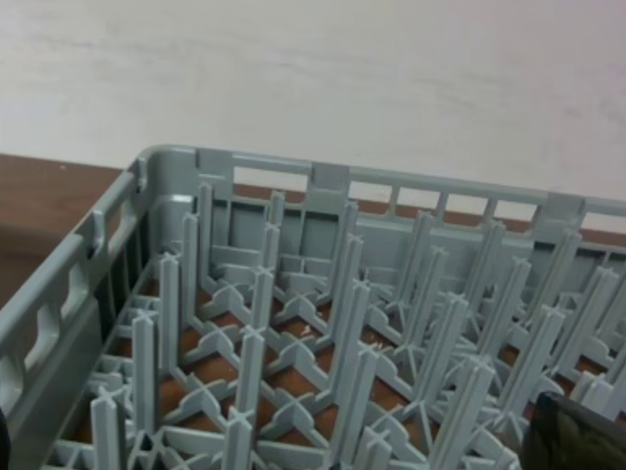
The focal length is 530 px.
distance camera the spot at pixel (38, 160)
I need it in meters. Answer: 0.596
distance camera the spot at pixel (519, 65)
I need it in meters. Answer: 0.563
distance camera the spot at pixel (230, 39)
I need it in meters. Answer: 0.543
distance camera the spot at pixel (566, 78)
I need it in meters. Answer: 0.571
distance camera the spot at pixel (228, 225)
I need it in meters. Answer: 0.447
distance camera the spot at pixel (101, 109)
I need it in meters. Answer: 0.574
